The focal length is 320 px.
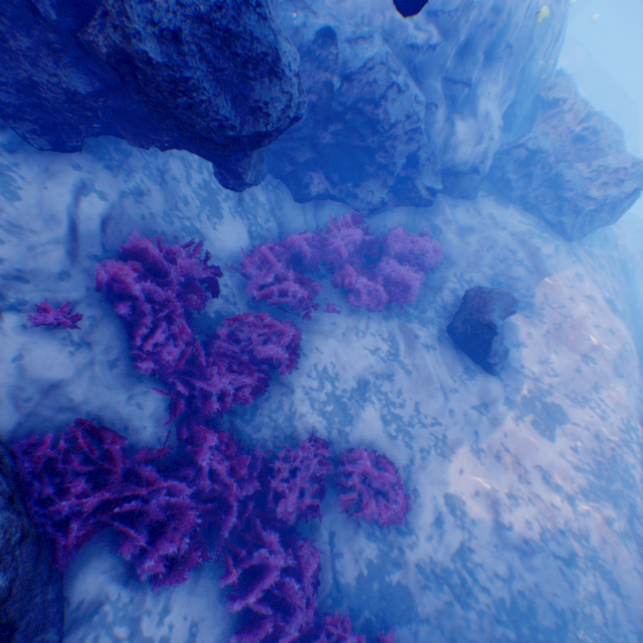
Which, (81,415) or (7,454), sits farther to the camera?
(81,415)

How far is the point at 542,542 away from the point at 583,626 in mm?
1288

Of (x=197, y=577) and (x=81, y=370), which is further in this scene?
(x=197, y=577)

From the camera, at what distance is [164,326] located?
15.8 ft

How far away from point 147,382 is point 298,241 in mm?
4693

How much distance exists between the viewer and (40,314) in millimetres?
3758

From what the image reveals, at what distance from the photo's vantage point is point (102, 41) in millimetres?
3412

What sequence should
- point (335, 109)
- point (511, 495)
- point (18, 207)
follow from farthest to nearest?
point (335, 109), point (511, 495), point (18, 207)

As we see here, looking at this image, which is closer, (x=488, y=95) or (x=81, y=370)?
(x=81, y=370)

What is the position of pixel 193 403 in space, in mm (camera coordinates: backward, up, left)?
(-4938, -1258, 1967)

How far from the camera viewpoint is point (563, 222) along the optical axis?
11.0 meters

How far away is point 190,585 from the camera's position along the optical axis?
426 cm

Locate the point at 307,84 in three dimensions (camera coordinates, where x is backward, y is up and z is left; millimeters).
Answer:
(-6855, 5045, 289)

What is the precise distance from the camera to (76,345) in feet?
13.5

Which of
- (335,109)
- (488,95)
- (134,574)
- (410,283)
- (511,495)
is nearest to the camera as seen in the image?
(134,574)

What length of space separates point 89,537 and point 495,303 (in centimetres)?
790

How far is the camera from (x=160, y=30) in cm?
319

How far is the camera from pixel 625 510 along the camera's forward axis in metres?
6.96

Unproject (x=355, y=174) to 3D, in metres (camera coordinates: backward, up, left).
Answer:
(-9.38, 4.30, -0.98)

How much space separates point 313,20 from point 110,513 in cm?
899

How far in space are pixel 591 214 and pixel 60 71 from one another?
14.7 meters

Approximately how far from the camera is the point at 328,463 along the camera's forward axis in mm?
5895

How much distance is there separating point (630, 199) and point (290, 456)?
45.9 ft
